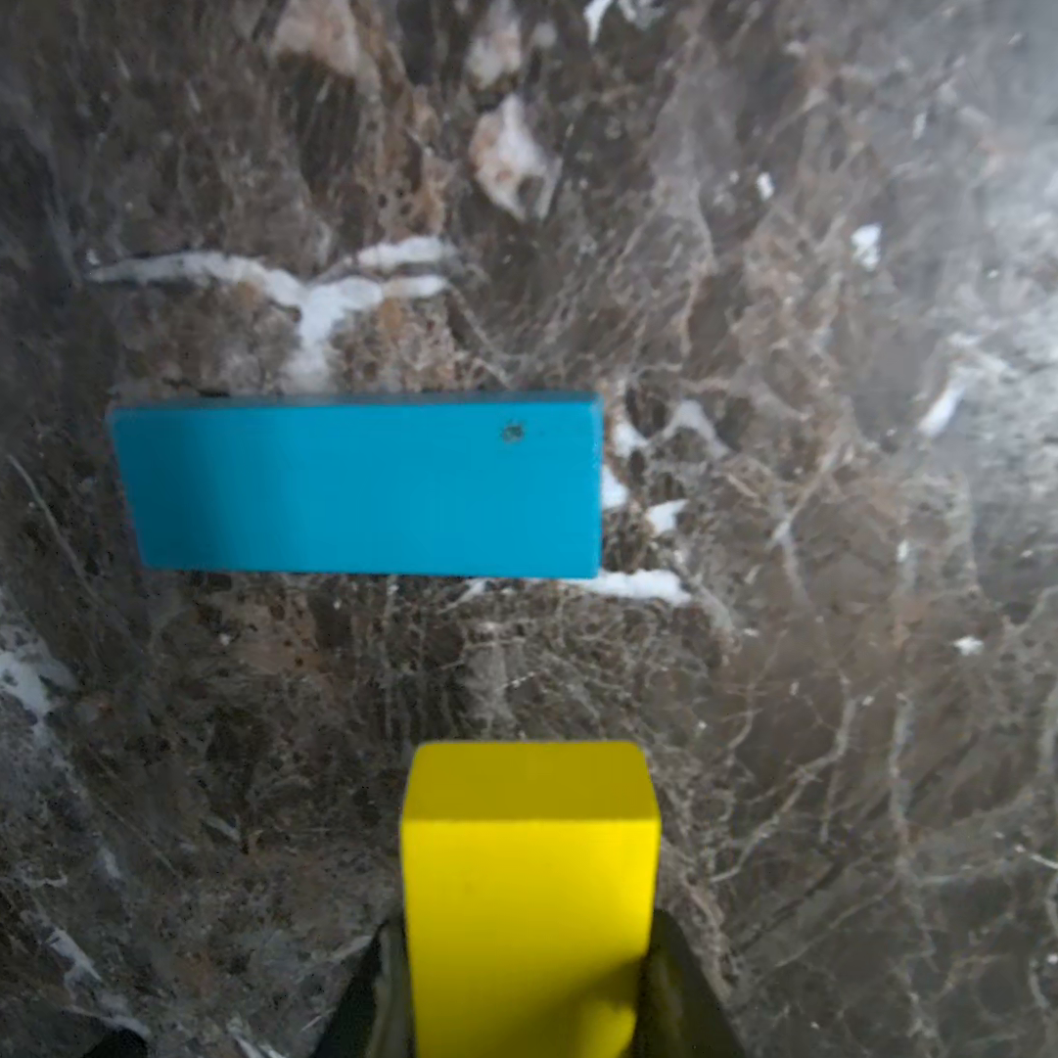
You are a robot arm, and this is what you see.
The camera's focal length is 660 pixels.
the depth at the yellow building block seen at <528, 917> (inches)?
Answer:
3.1 inches
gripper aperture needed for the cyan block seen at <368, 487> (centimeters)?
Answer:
3.0 centimeters
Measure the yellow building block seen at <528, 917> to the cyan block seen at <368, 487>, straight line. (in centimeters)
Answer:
7.1 centimeters
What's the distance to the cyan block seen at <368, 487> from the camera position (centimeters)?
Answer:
11.8 centimeters
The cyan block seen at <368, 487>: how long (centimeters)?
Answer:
9.0 centimeters
